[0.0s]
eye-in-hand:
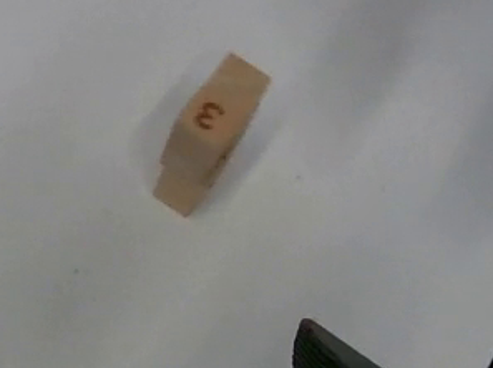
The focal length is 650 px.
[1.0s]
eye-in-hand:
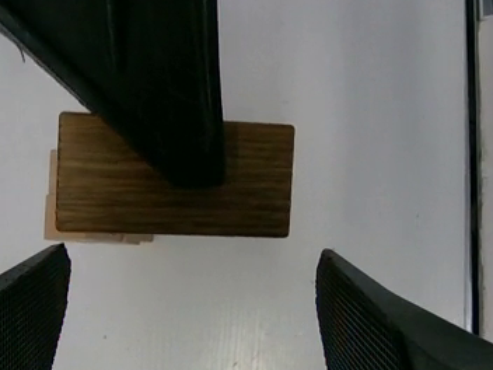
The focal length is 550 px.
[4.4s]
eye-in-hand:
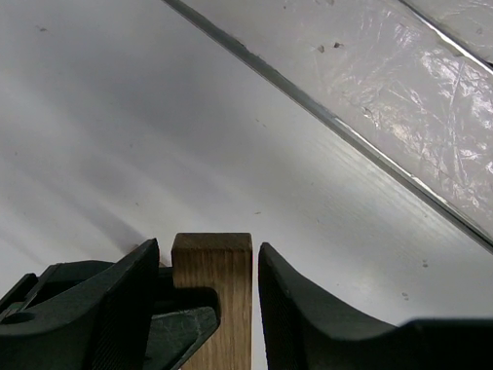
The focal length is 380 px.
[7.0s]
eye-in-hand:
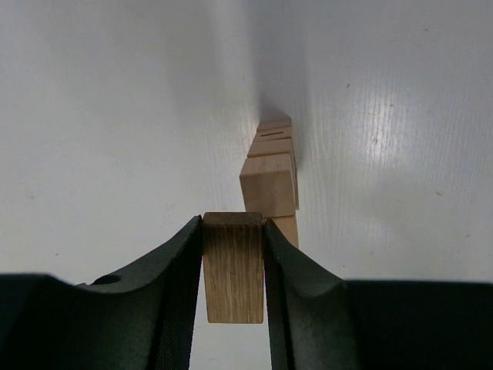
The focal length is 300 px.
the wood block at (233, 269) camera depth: 143 mm.
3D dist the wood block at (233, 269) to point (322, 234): 199 mm.
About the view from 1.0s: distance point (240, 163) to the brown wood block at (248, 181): 5 mm.
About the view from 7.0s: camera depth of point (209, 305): 151 mm.
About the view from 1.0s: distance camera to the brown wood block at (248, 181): 139 mm.
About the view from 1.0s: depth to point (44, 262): 128 mm.
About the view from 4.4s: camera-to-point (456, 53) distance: 280 mm.
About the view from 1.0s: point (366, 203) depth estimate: 429 mm.
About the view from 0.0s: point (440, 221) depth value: 523 mm.
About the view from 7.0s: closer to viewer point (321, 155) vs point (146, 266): Point (146, 266).
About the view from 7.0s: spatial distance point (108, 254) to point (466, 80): 412 mm.
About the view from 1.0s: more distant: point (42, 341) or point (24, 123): Point (24, 123).
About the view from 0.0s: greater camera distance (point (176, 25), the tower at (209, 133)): Point (176, 25).
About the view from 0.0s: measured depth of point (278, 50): 551 mm.
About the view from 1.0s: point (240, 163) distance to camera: 139 mm.
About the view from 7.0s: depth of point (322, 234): 321 mm.
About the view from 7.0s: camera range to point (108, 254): 375 mm.
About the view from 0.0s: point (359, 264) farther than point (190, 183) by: 69 mm.
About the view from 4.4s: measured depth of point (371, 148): 324 mm.
